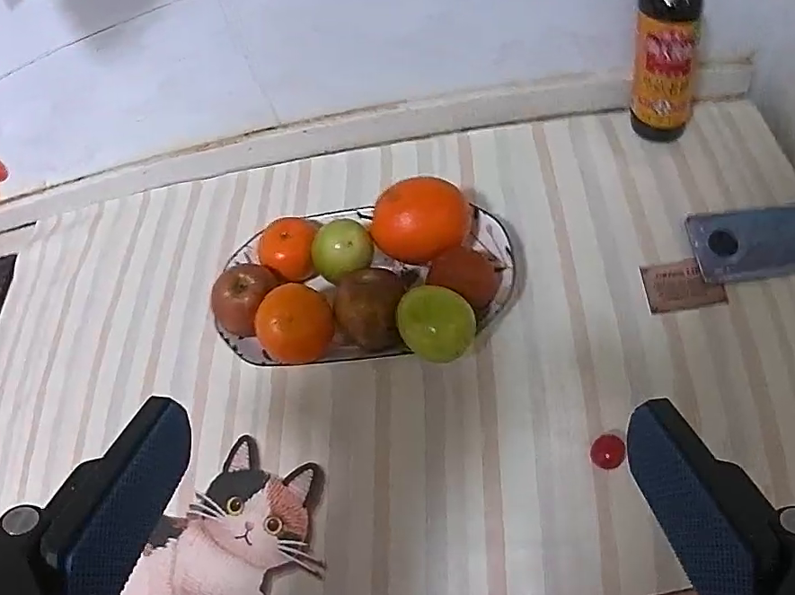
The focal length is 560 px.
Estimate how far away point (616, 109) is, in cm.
58.4
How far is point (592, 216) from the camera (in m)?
0.509
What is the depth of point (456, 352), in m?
0.401
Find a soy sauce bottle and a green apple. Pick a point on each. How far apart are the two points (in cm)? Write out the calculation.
Soy sauce bottle: pixel (667, 28), depth ≈ 43.1 cm
Green apple: pixel (433, 316), depth ≈ 39.9 cm
Offset across the image ≈ 32.6 cm
Depth offset = 43.1 − 39.9 = 3.2 cm
Distance = √(offset across the image² + depth offset²) = √(32.6² + 3.2²) = 32.8 cm
